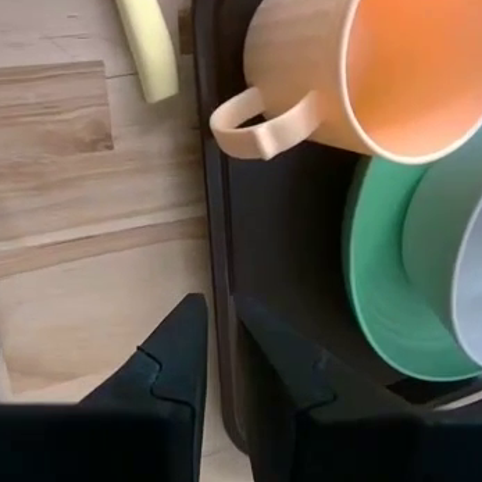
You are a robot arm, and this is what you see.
If a person looks straight into the lens, is the cream-handled knife located at <145, 27> on their left side relative to the handle located at <259, 142>? -> No.
If this image were shown on a transparent display and viewed from its front, is the cream-handled knife located at <145, 27> to the right or left of the handle located at <259, 142>? -> Left.
